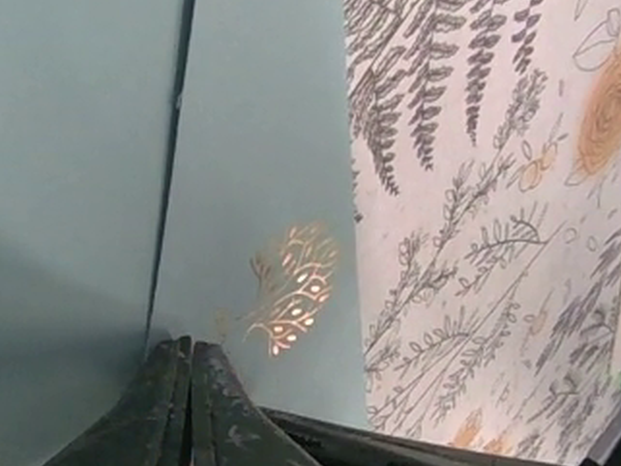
what depth is the spot at 202,99 at
I need it in mm. Close to 132 mm.
closest to cam between the spot at 416,47 and the spot at 231,414? The spot at 231,414 is closer.
Can you tell how far the spot at 240,126 is from the camera? I need it in mm. The spot at 240,126 sits about 141 mm away.
Let me check the distance from the spot at 190,157 to the spot at 416,47. I need it in mm. Approximately 61 mm.
Find the depth of the spot at 190,157. I need it in mm. The spot at 190,157 sits about 135 mm away.
